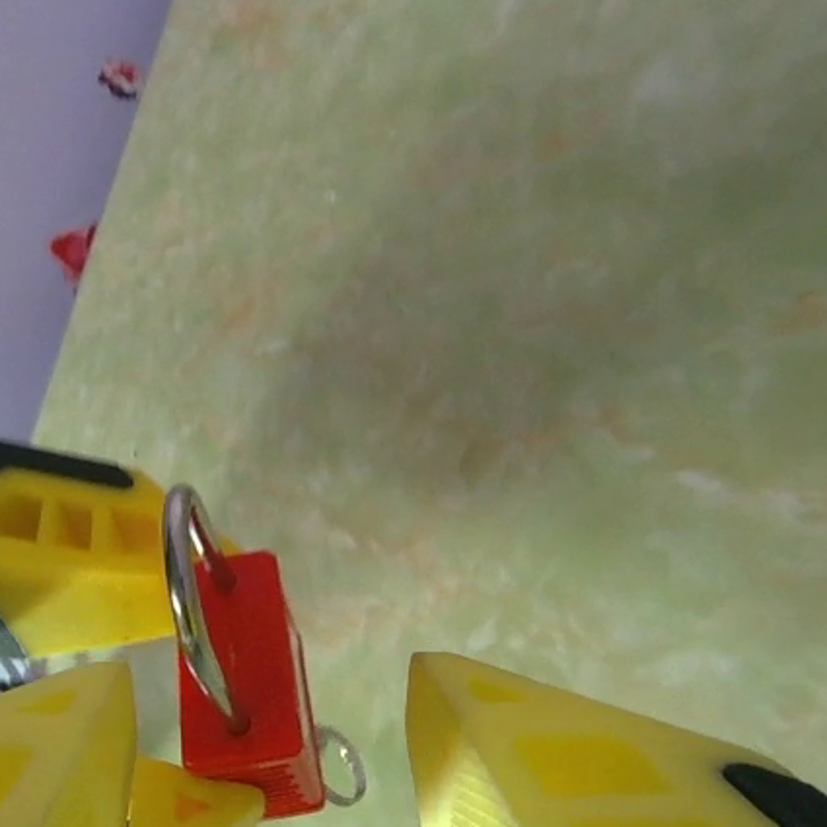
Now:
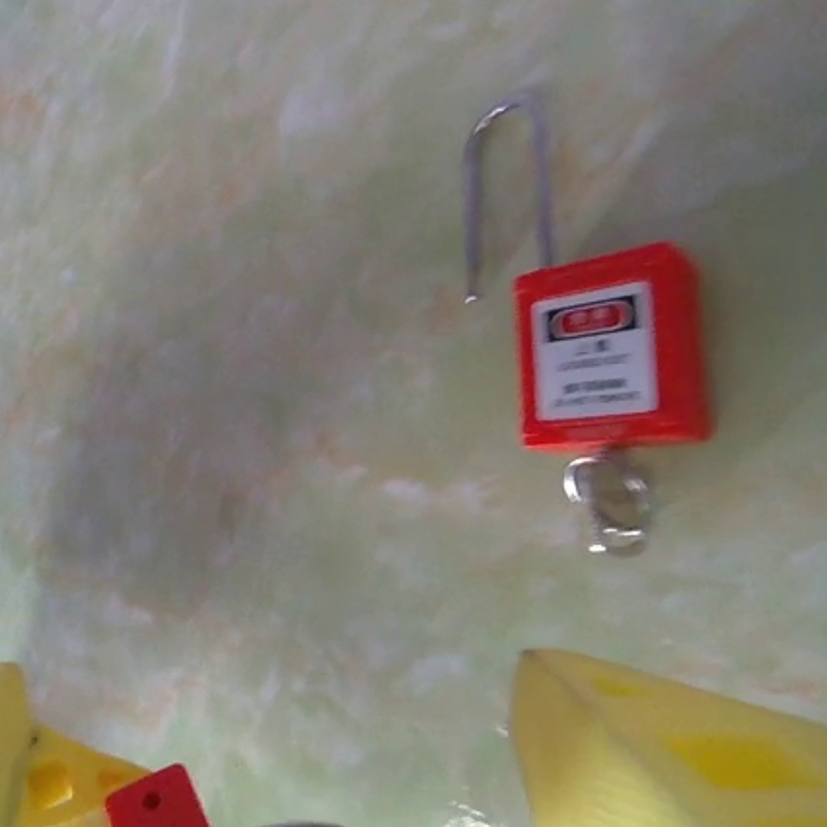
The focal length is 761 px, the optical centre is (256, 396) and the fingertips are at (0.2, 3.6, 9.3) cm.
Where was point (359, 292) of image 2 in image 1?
[695, 276]
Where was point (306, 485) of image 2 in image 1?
[577, 454]
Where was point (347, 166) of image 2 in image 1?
[713, 144]
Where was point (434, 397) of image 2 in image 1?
[765, 399]
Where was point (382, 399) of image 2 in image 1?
[696, 388]
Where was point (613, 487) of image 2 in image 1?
out of view
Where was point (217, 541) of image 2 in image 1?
[453, 486]
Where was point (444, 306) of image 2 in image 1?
[805, 310]
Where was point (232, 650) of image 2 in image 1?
[444, 593]
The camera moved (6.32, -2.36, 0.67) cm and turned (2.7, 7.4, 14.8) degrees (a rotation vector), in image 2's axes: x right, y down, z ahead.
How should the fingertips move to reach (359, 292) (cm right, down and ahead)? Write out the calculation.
Same point in image 1: (695, 276)
Lens distortion: small
Without the rotation = (695, 276) rotated by (-2.7, -7.4, -14.8) degrees = (534, 230)
Parallax in x = 534 - 359 = 175 px
Pixels from centre = 534 - 256 = 278 px
Depth = (focal length * move right - pixels from centre * move ahead) / parallax = (761 * 6.32 - 278 * 0.67) / 175 = (4809.52 - 186.26) / 175 = 4623.26 / 175 = 26.4 cm
Right of the camera = (x - centre x) * depth / focal length = (359 - 256) * 26.4 / 761 = 3.6 cm
Down from the camera = (y - centre y) * depth / focal length = (292 - 396) * 26.4 / 761 = -3.6 cm
Offset = (right, down, depth) - fingertips = (3.6, -3.6, 26.4) - (0.2, 3.6, 9.3) = (3.4, -7.2, 17.1) cm
Between the fingers? no
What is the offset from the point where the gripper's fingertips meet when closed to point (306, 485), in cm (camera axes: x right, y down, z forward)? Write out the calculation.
Same point in image 1: (577, 454)
Lens distortion: small
Without the rotation = (577, 454) rotated by (-2.7, -7.4, -14.8) degrees = (477, 418)
Parallax in x = 477 - 306 = 171 px
Pixels from centre = 477 - 256 = 221 px
Depth = (focal length * move right - pixels from centre * move ahead) / parallax = (761 * 6.32 - 221 * 0.67) / 171 = (4809.52 - 148.07) / 171 = 4661.45 / 171 = 27.3 cm
Right of the camera = (x - centre x) * depth / focal length = (306 - 256) * 27.3 / 761 = 1.8 cm
Down from the camera = (y - centre y) * depth / focal length = (485 - 396) * 27.3 / 761 = 3.2 cm
Offset = (right, down, depth) - fingertips = (1.8, 3.2, 27.3) - (0.2, 3.6, 9.3) = (1.6, -0.4, 18.0) cm
Between the fingers? no
